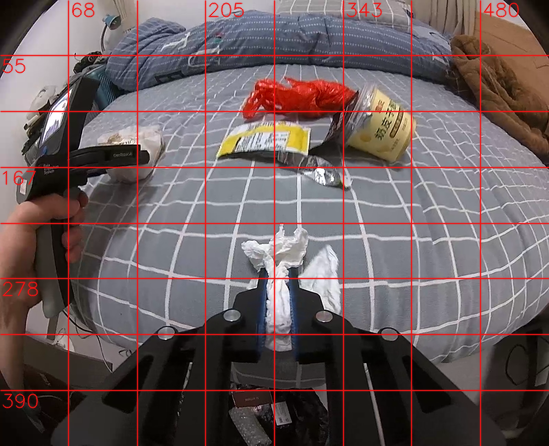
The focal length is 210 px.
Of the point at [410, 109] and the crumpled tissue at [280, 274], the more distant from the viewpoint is the point at [410, 109].
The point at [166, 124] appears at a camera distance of 0.330 m.
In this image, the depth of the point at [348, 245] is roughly 0.147 m.
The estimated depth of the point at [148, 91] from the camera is 0.657 m.
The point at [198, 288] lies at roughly 0.138 m from the camera.
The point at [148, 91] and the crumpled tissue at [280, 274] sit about 0.999 m from each other.
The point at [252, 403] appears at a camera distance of 0.342 m.
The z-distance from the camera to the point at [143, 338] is 0.135 m.
